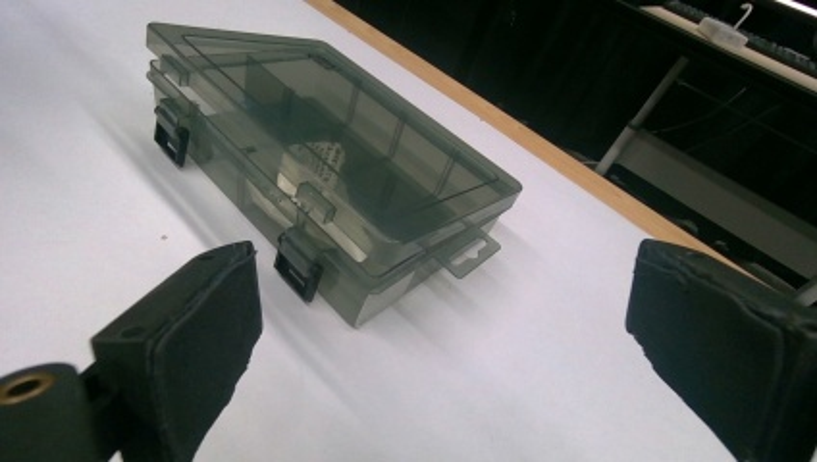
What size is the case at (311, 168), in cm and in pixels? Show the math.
Physical size: about 19.9 cm
Edge pixels: (157, 57), (462, 276)
Size in the image = sqrt((462 - 157)^2 + (276 - 57)^2) = 375 px
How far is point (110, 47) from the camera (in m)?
0.315
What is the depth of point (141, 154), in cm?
24.4
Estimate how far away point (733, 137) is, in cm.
151.5
